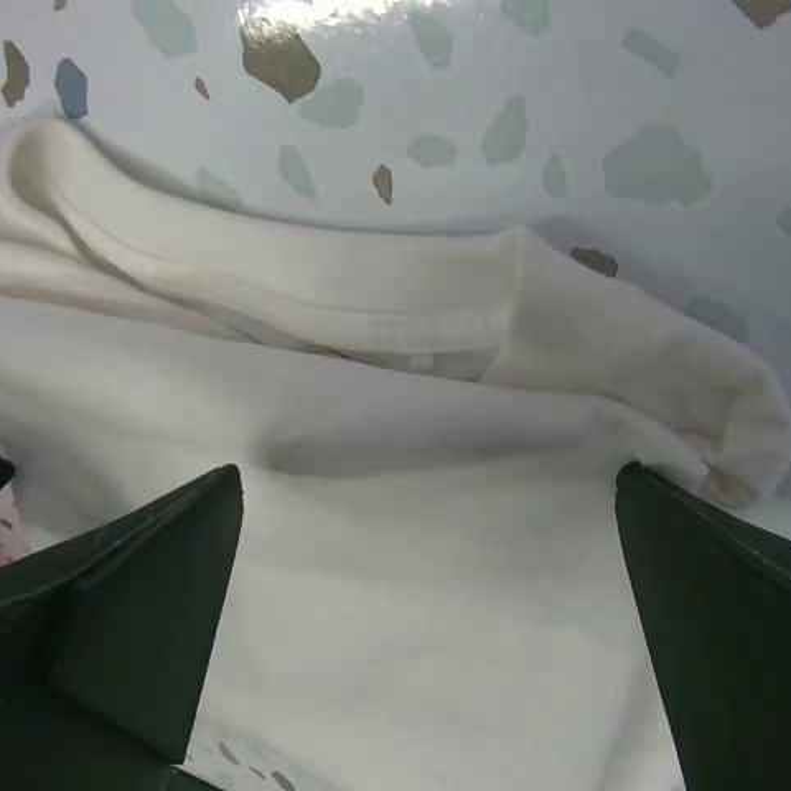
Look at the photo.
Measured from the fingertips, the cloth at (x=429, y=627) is 60 mm away.
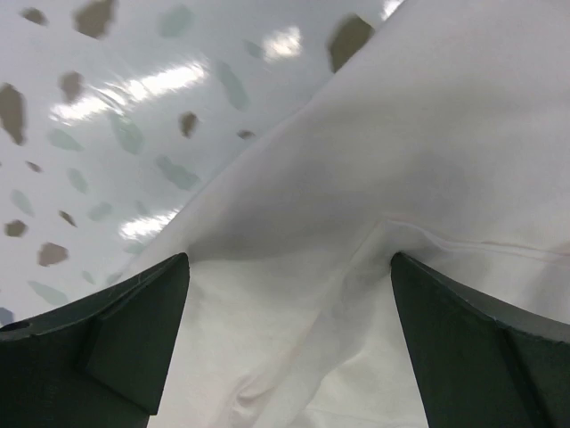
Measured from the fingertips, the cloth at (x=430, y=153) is 70 mm away.
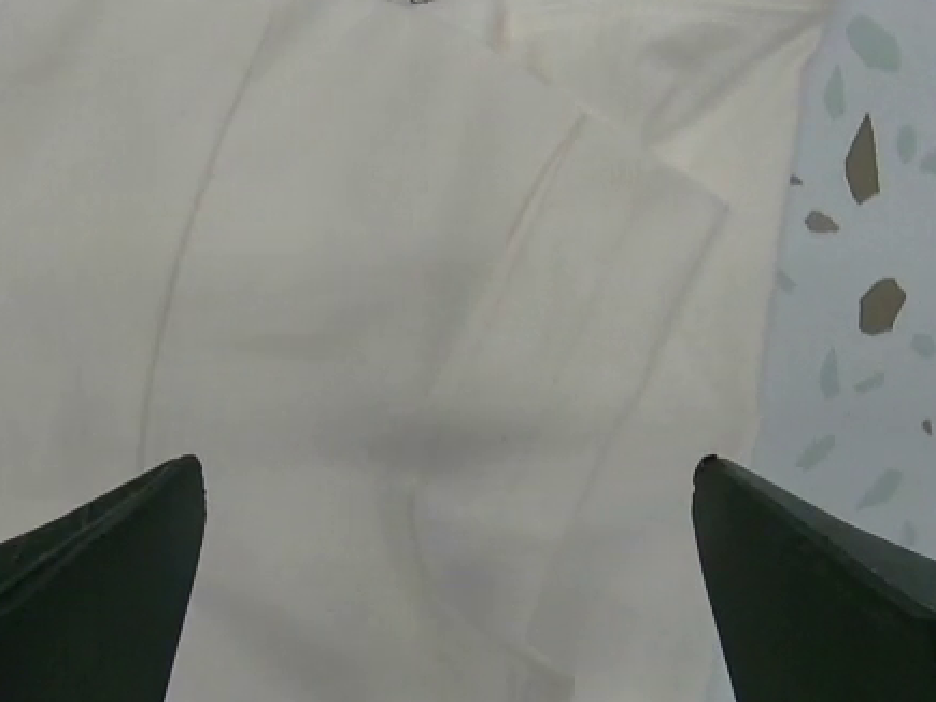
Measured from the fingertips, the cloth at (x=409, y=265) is 104 mm away.
